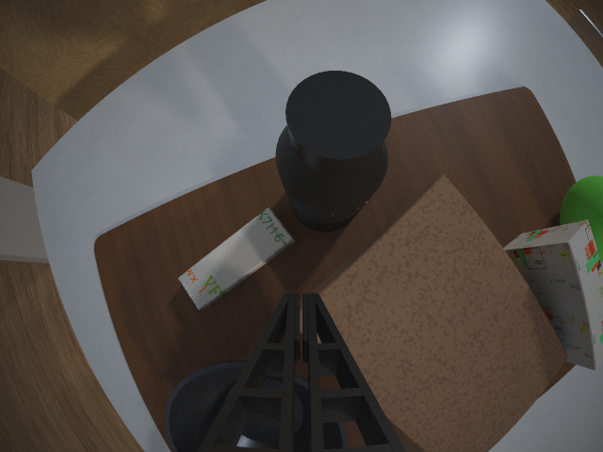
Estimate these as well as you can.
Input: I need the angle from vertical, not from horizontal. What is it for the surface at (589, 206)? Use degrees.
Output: 25
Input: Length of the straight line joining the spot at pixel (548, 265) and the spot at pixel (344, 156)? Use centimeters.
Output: 15
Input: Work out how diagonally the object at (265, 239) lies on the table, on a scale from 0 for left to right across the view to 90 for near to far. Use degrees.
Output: 37
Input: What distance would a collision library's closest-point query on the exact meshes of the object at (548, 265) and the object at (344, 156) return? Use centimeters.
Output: 11
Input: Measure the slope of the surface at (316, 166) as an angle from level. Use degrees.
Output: 89
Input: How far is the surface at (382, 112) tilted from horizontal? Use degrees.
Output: 0
